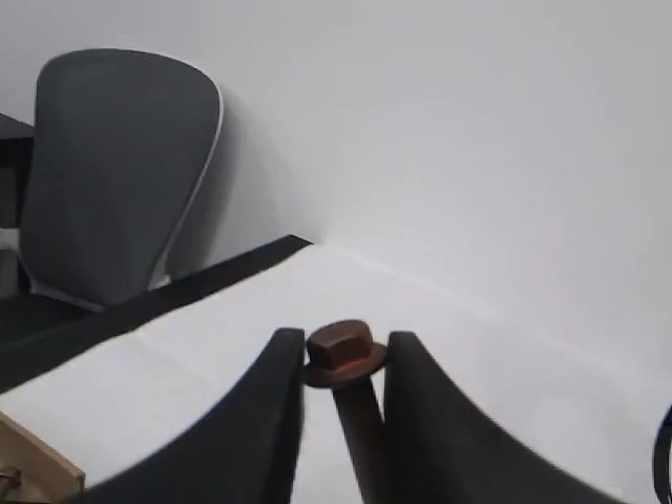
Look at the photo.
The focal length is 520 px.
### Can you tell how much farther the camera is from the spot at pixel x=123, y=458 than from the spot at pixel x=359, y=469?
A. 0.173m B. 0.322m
B

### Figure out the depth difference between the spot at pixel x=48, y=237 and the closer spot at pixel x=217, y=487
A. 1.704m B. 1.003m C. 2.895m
B

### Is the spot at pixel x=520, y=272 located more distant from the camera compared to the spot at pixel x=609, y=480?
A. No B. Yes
B

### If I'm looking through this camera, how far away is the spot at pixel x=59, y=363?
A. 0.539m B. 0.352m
A

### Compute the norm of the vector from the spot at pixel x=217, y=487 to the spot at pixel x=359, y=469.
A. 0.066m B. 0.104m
A

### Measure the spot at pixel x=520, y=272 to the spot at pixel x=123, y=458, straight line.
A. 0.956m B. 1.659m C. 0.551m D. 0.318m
C

